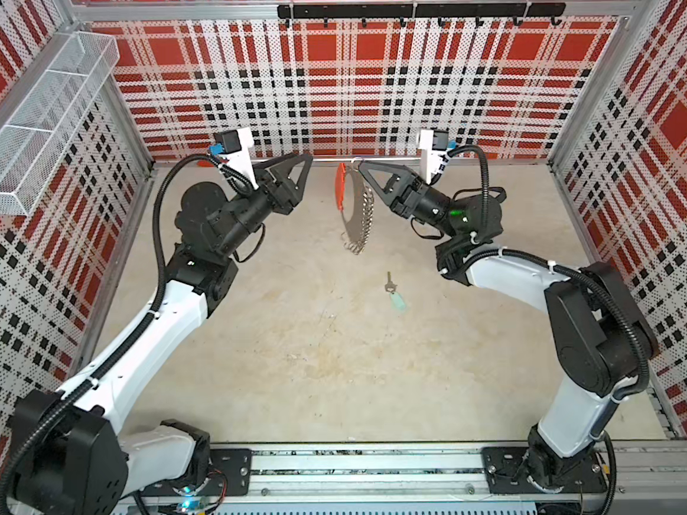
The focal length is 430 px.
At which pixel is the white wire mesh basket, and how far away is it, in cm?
(8, 178), 69.7 cm
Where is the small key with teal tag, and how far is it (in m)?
(390, 286), 0.993 m
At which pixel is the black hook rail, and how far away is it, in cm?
(325, 12), 90.9 cm
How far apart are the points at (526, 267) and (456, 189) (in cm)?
16.7
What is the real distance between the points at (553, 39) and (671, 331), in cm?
67.0
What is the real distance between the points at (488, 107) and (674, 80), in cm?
40.5
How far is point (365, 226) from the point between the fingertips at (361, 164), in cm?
10.4
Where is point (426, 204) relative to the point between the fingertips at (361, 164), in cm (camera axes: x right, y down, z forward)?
10.5, 6.4, -0.8
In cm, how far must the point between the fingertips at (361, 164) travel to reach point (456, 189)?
15.8
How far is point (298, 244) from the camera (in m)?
1.06
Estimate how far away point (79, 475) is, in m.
0.40
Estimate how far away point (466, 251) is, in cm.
68.7
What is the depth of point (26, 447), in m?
0.39
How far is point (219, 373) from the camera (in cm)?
87.1
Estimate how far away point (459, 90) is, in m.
1.12
